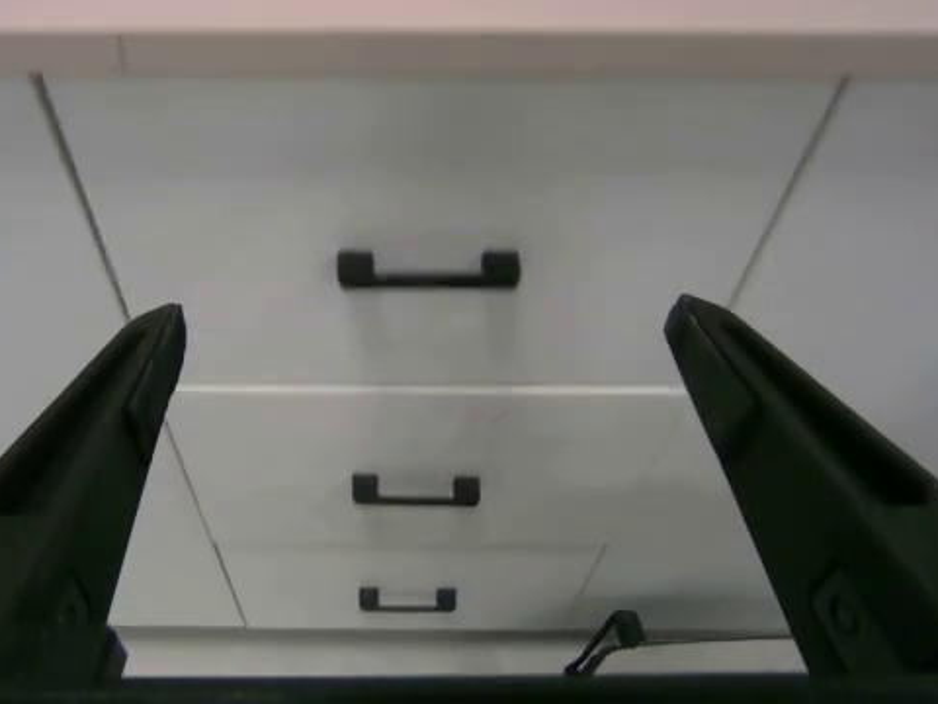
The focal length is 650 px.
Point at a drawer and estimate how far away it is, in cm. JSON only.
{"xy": [614, 178], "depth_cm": 32.0}
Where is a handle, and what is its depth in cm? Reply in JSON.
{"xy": [497, 274], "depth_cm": 34.6}
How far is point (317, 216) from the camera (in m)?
0.336
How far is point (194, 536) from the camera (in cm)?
60.9
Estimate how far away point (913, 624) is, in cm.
6.9
